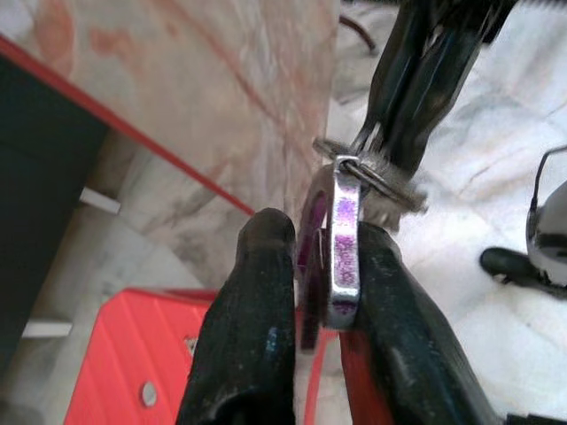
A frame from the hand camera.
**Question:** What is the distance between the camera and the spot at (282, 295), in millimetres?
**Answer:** About 64 millimeters.

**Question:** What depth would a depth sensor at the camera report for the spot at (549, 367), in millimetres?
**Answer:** About 672 millimeters.

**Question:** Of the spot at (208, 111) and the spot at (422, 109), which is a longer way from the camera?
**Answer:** The spot at (208, 111).

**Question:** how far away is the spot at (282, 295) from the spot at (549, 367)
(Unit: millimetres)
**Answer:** About 828 millimeters.

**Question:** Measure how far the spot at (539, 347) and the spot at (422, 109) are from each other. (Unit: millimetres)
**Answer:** About 778 millimeters.

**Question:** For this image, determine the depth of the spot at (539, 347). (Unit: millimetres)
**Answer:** About 684 millimeters.

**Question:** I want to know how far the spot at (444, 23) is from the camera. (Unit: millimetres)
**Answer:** About 108 millimeters.

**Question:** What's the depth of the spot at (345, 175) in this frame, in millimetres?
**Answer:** About 80 millimeters.

